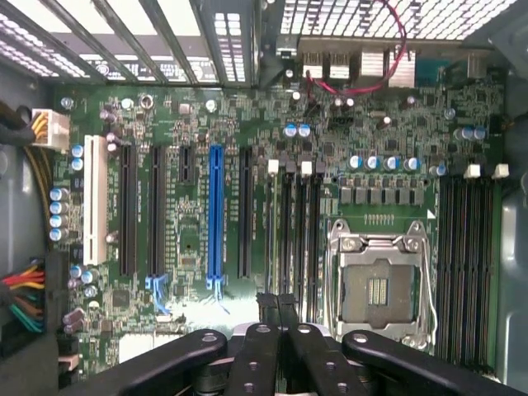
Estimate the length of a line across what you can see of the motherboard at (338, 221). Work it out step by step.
Physical span ≈ 31.2 cm
Endpoints: (52, 231), (496, 217)
Span in pixels = √((496 - 52)² + (231 - 217)²) = 444 px
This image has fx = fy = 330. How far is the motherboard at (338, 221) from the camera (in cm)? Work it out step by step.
Distance = focal length · physical span / span in pixels = 330 · 31.2 / 444 = 23.2 cm
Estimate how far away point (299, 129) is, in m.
0.221
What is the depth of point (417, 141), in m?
0.233
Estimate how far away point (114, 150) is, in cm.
21.8
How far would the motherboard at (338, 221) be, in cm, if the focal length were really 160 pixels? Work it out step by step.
Distance = focal length · physical span / span in pixels = 160 · 31.2 / 444 = 11.2 cm
